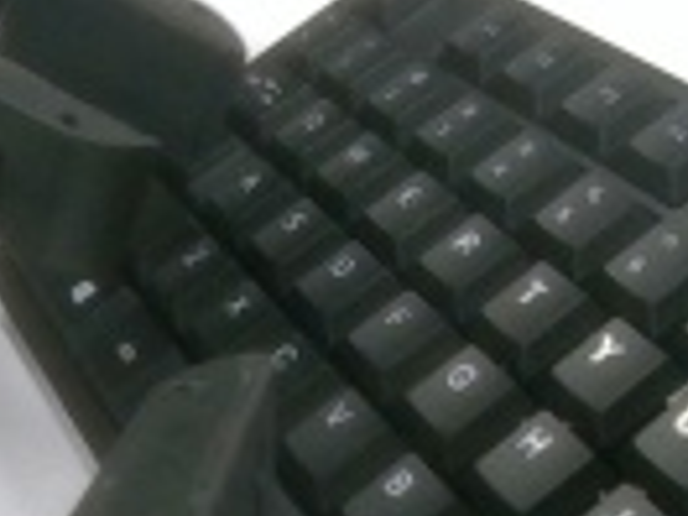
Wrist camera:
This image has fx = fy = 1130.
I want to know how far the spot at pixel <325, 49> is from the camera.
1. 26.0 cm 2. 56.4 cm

1

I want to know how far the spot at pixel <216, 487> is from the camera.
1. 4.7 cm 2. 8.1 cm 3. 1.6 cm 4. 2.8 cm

2

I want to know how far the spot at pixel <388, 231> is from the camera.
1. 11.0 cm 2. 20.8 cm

2

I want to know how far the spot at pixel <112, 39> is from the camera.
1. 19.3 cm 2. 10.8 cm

1

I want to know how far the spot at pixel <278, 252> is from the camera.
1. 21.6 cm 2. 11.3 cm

1

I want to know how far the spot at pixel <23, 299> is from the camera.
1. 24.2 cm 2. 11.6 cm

1

